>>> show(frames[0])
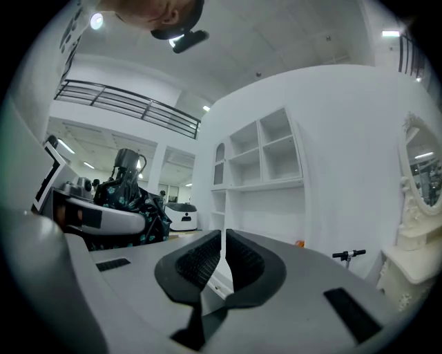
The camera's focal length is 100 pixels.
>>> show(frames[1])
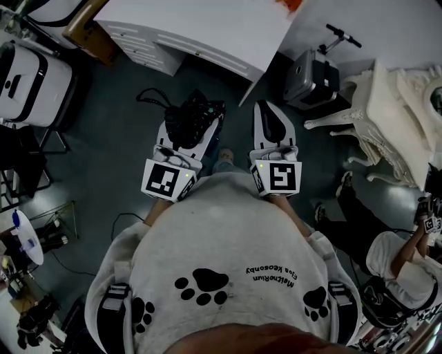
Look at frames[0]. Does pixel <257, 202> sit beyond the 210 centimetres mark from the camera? no
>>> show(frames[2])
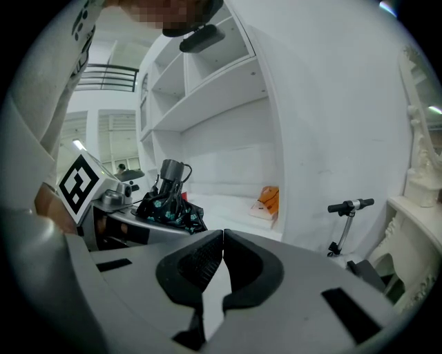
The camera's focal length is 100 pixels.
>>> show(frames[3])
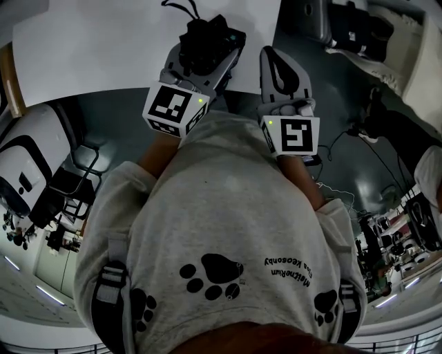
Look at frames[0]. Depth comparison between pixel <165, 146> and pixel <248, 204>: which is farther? pixel <165, 146>
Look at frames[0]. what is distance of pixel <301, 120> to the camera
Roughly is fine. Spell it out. eighty-eight centimetres
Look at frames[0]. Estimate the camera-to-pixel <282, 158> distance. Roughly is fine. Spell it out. one hundred centimetres
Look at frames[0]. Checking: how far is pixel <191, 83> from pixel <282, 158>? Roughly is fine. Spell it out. four hundred twenty-six centimetres
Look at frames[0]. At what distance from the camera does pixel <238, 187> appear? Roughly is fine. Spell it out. one hundred eight centimetres
